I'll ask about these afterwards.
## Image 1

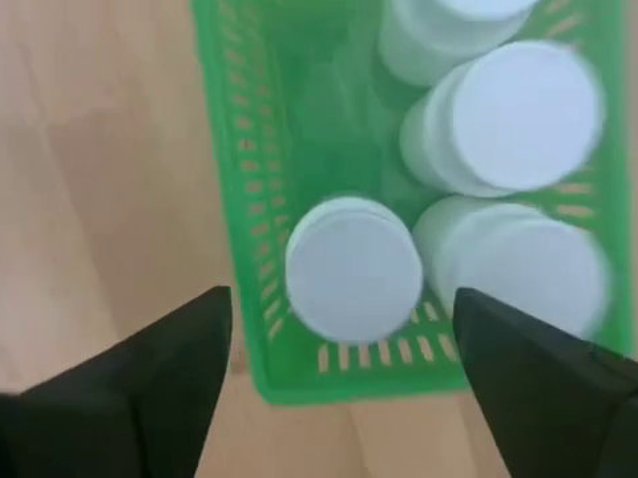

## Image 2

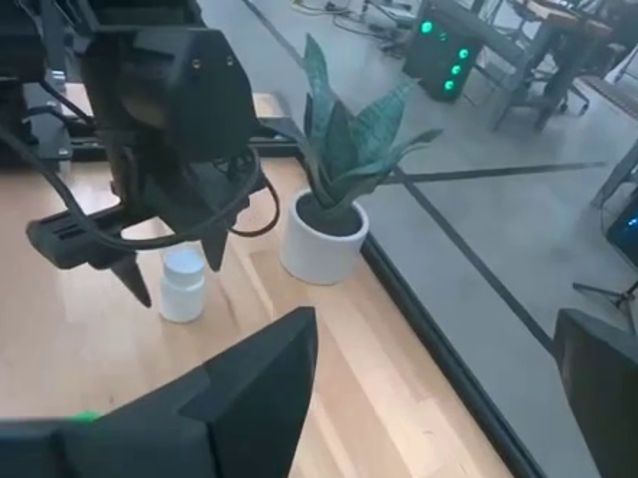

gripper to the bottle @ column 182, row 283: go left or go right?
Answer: Left.
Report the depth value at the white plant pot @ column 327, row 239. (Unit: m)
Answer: 0.522m.
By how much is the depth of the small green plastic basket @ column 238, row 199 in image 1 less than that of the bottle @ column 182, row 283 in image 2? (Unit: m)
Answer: 0.309m.
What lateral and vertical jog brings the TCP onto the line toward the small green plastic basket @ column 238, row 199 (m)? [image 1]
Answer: 0.030m left, 0.022m up.
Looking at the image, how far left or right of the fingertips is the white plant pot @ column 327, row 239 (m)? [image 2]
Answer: 0.081m left.
